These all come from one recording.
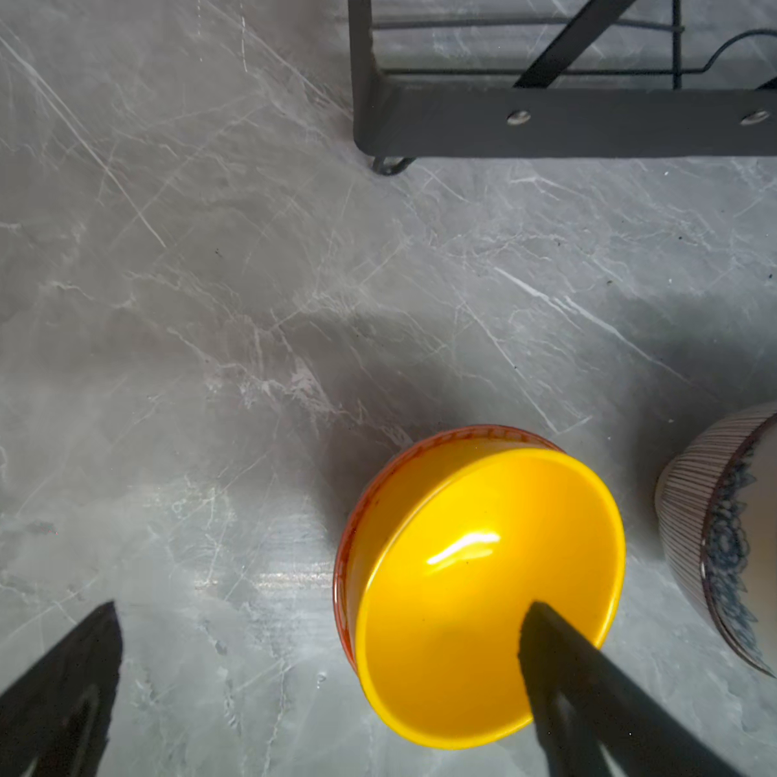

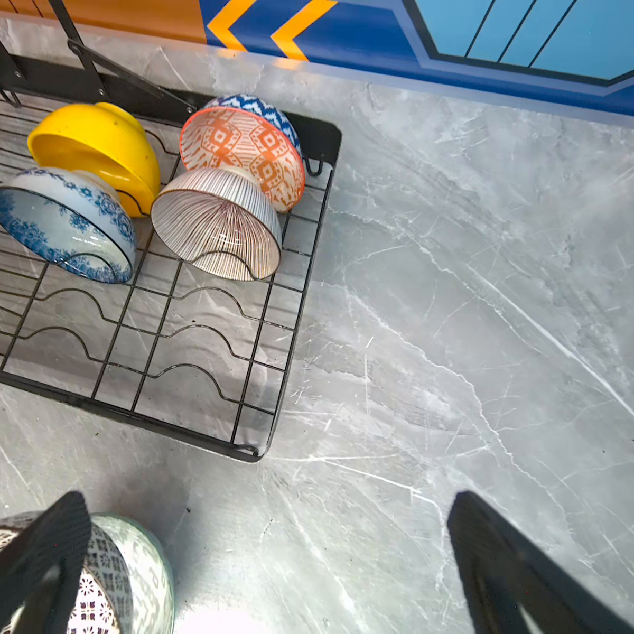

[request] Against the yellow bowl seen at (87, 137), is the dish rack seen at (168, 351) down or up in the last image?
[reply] Down
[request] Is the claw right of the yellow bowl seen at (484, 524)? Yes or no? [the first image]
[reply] No
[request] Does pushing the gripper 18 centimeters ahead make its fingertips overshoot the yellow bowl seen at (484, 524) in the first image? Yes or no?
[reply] Yes
